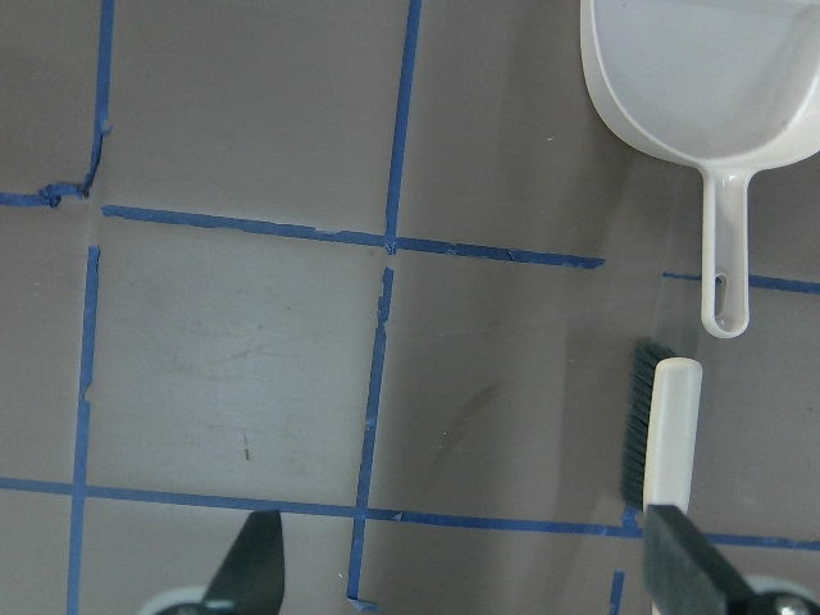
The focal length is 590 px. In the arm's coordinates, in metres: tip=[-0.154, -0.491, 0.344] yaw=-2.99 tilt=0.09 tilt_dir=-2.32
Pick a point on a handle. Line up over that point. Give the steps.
Handle: at (724, 295)
Where the gripper would land: (404, 352)
Offset right in the image: about 0.235 m
Offset up in the image: about 0.046 m
Image right, in the arm's axes = (cos(yaw), sin(yaw)) = (cos(-2.99), sin(-2.99)) = (-0.989, -0.151)
Image up, in the arm's axes = (-sin(yaw), cos(yaw)) = (0.151, -0.989)
Move = offset right * image right + offset up * image up = 0.235 * (-0.989, -0.151) + 0.046 * (0.151, -0.989) = (-0.225, -0.081) m
Target = tip + move = (-0.154, -0.491) + (-0.225, -0.081) = (-0.379, -0.572) m
Distance to move = sqrt((-0.225)^2 + (-0.081)^2) = 0.239 m
Lined up to begin with (within 0.02 m)? 0.239 >= 0.02, so no
